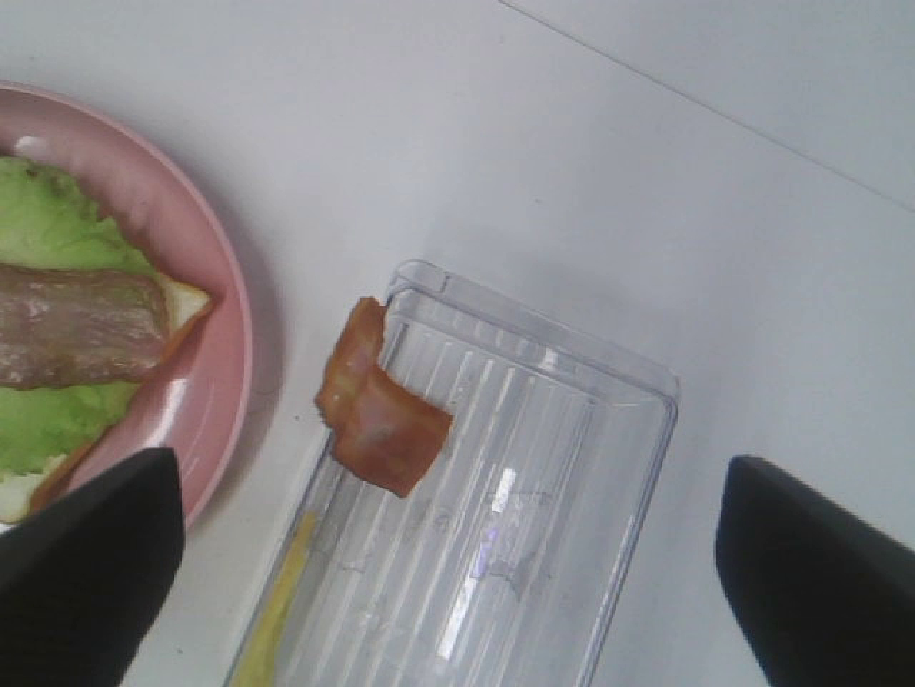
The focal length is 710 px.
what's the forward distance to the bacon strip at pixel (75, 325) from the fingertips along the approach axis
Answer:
5.8 in.
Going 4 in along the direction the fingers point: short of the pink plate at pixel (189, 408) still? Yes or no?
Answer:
Yes.
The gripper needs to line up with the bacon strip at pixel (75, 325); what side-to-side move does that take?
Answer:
5.4 in left.
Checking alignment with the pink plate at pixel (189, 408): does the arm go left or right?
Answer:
Left.
